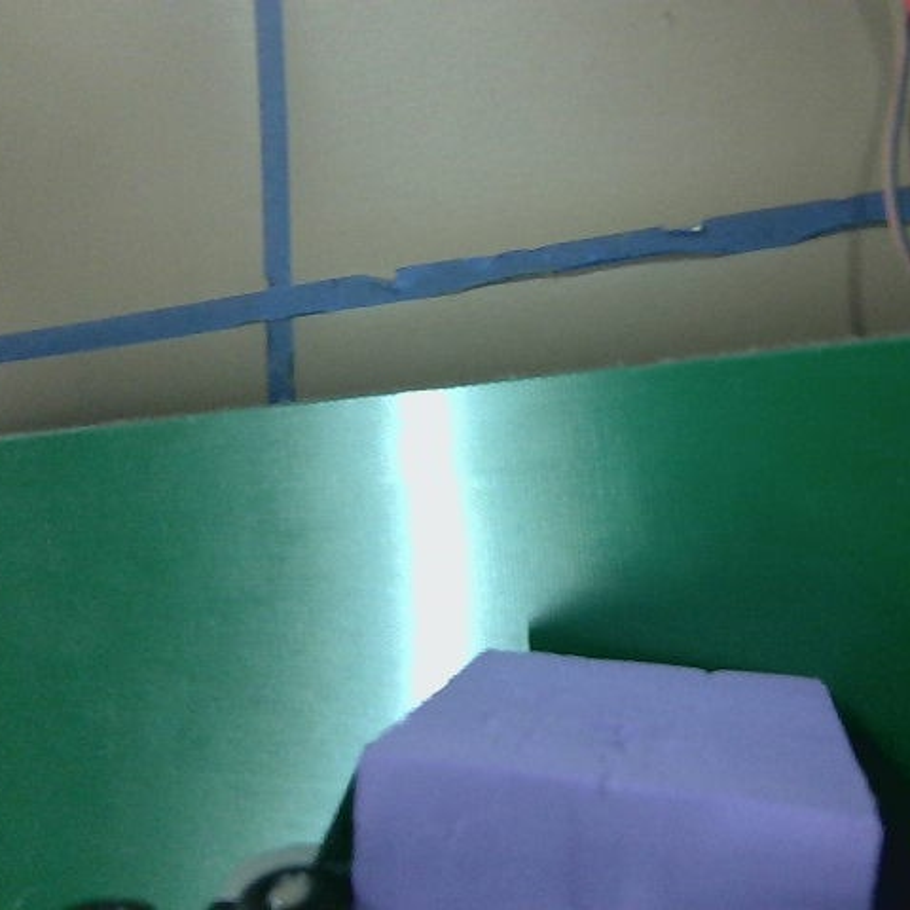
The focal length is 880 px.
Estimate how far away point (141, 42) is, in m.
0.293
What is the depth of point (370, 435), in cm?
17.9
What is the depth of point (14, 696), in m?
0.214
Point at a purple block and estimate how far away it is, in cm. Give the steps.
Location: (558, 782)
Endpoints: (357, 781), (865, 781)
Size in the image = 865 − 357 = 508 px
Actual size ≈ 6.5 cm
Distance = focal length × actual size ÷ size in the image = 880 × 6.5 ÷ 508 = 11.3 cm
